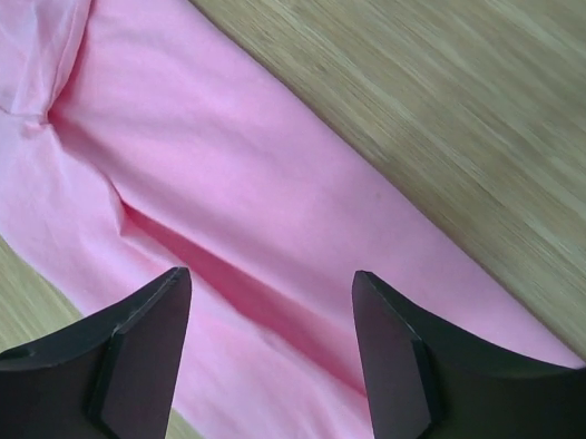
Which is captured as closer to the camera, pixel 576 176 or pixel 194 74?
pixel 576 176

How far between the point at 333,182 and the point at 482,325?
102mm

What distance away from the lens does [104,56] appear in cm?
26.8

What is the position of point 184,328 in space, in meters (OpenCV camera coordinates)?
(-0.036, 0.036, 0.143)

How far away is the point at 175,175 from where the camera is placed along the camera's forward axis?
0.254m

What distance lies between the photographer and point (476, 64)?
0.683 feet

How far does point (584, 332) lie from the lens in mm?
203

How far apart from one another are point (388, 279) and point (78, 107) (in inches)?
8.62

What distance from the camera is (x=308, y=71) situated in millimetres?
234

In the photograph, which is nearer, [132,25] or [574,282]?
[574,282]

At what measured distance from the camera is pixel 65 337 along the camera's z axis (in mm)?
84

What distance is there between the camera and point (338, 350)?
240 mm

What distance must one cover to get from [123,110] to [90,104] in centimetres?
2.6

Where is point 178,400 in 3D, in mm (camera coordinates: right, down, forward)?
(-73, 115, 271)

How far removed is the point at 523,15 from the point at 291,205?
0.140 meters

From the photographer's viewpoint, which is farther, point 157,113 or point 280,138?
point 157,113

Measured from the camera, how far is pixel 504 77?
0.673 ft

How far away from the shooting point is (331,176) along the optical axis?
22.7 cm

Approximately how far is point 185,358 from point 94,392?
0.671ft

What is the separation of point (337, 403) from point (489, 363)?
18.9 cm

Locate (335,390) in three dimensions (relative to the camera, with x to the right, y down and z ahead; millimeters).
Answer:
(24, 96, 243)
